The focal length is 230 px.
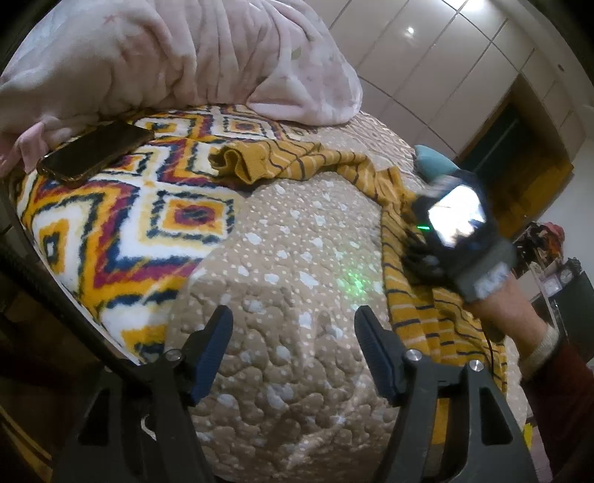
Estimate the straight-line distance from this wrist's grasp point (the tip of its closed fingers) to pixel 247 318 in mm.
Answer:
32

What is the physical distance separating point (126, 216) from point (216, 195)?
0.317 feet

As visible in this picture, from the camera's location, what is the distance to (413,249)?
0.30 m

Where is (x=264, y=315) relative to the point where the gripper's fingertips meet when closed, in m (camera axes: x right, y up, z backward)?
(-0.019, -0.009, -0.016)

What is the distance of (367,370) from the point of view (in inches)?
6.11

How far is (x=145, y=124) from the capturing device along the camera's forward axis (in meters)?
0.23

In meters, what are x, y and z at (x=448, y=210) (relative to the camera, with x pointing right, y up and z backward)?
(0.166, 0.043, -0.204)

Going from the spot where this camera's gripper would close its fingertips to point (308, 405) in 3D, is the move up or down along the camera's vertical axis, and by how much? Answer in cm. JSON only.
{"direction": "down", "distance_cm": 6.6}

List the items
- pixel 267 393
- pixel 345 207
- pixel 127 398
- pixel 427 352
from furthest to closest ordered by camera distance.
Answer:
pixel 345 207 > pixel 427 352 > pixel 267 393 > pixel 127 398

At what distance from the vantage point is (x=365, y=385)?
147mm

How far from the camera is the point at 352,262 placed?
0.24 meters

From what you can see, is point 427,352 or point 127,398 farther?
point 427,352

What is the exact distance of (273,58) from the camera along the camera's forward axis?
31.8cm

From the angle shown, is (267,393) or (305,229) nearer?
(267,393)

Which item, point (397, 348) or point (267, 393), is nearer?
point (397, 348)

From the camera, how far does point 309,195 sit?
281 mm

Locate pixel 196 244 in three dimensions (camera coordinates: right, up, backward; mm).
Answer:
(-74, 4, -163)

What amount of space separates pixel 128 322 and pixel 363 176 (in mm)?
392

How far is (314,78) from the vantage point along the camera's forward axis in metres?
0.39

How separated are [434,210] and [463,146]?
2.34 metres

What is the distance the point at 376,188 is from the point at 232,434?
39.8 cm

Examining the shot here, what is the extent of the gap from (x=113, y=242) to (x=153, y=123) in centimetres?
21.9

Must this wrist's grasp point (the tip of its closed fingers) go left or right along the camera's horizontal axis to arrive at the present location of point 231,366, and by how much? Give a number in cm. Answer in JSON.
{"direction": "left", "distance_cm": 3.7}

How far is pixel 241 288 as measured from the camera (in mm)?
151

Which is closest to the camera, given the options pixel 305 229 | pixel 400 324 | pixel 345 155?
pixel 400 324

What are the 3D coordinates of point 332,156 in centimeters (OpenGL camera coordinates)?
(5.8, 14.0, -32.2)

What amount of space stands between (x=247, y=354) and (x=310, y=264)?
0.336 feet
